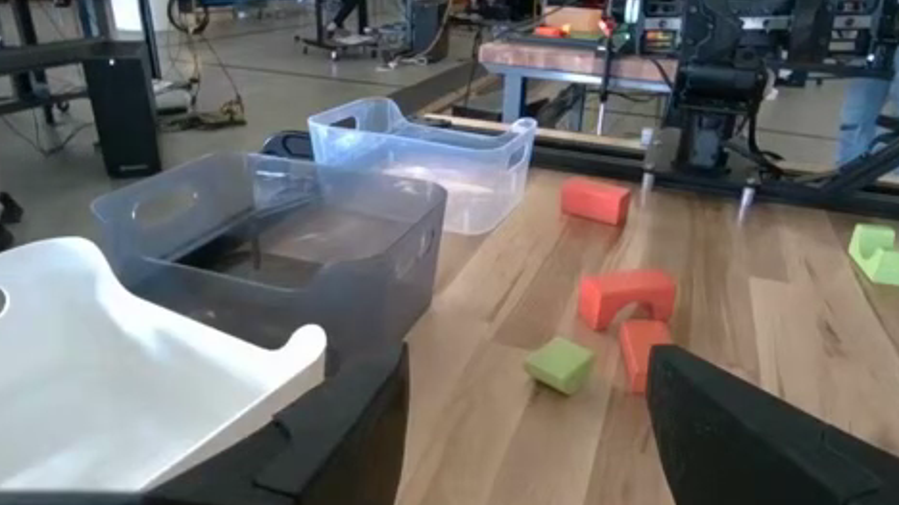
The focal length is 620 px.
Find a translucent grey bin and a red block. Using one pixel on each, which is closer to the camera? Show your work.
Translucent grey bin: at (271, 244), depth ≈ 52.1 cm
Red block: at (617, 288), depth ≈ 42.9 cm
Compare the depths: 42.9 < 52.1
Closer to the camera: red block
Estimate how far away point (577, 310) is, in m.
0.46
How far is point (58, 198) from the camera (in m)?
2.79
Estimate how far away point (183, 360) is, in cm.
32.6
